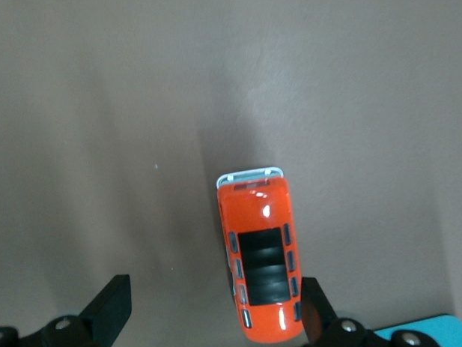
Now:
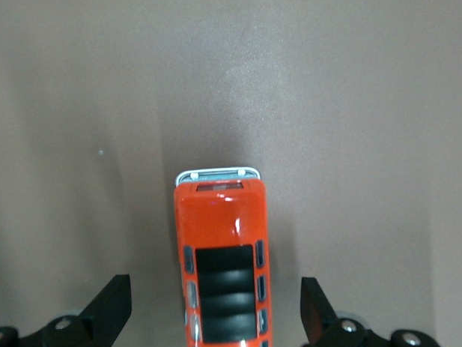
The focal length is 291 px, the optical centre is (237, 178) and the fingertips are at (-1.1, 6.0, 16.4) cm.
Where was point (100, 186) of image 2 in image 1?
[158, 193]
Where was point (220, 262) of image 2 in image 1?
[256, 242]
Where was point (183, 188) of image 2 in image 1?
[223, 189]
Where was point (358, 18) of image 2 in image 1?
[354, 32]
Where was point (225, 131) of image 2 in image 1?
[252, 140]
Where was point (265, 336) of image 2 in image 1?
[297, 298]
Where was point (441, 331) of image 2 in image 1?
[458, 293]
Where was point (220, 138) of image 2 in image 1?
[248, 146]
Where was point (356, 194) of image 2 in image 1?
[366, 181]
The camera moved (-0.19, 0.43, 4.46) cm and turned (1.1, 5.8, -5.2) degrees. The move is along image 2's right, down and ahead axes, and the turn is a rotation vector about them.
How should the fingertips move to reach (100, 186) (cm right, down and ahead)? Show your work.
Same point in image 1: (158, 193)
Lens distortion: small
Without the rotation = (158, 193) rotated by (-1.1, -5.8, 5.2) degrees = (124, 190)
Shift in x = 124 - 100 = 24 px
Pixels from centre = 124 - 237 = -113 px
Depth = (focal length * move right - pixels from centre * move ahead) / shift = (291 * (-0.19) - (-113) * 4.46) / 24 = (-55.29 - (-503.98)) / 24 = 448.69 / 24 = 18.7 cm
Right of the camera = (x - centre x) * depth / focal length = (100 - 237) * 18.7 / 291 = -8.8 cm
Down from the camera = (y - centre y) * depth / focal length = (186 - 178) * 18.7 / 291 = 0.5 cm
Offset = (right, down, depth) - fingertips = (-8.8, 0.5, 18.7) - (-1.1, 6.0, 16.4) = (-7.7, -5.5, 2.3) cm
Between the fingers? no
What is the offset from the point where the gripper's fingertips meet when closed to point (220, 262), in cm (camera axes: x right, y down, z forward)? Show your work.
Same point in image 1: (256, 242)
Lens distortion: small
Without the rotation = (256, 242) rotated by (-1.1, -5.8, 5.2) degrees = (220, 248)
Shift in y = 248 - 262 = -14 px
Pixels from centre = 248 - 178 = 70 px
Depth = (focal length * move down - pixels from centre * move ahead) / shift = (291 * 0.43 - 70 * 4.46) / (-14) = (125.13 - 312.2) / (-14) = -187.07 / (-14) = 13.4 cm
Right of the camera = (x - centre x) * depth / focal length = (220 - 237) * 13.4 / 291 = -0.8 cm
Down from the camera = (y - centre y) * depth / focal length = (262 - 178) * 13.4 / 291 = 3.9 cm
Offset = (right, down, depth) - fingertips = (-0.8, 3.9, 13.4) - (-1.1, 6.0, 16.4) = (0.3, -2.1, -3.0) cm
Between the fingers? no
